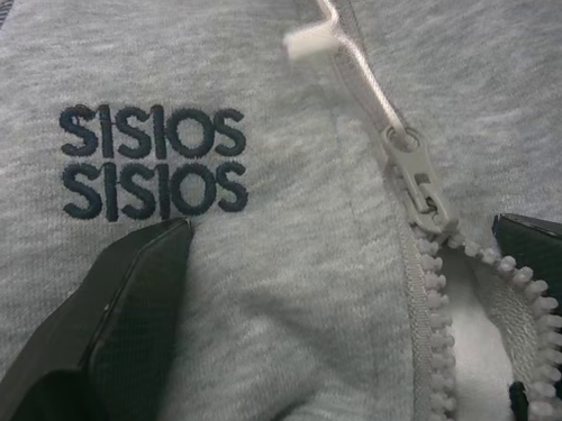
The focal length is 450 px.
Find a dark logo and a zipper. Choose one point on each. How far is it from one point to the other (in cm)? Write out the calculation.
Dark logo: pixel (150, 133), depth ≈ 10.5 cm
Zipper: pixel (429, 219), depth ≈ 9.5 cm
Gap across the image ≈ 6.6 cm
Depth gap = 10.5 - 9.5 = 1.0 cm
Total distance = √(gap across the image² + depth gap²) = √(6.6² + 1.0²) = 6.7 cm
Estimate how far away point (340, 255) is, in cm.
9.5
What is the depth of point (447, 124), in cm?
11.1
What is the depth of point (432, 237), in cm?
9.5
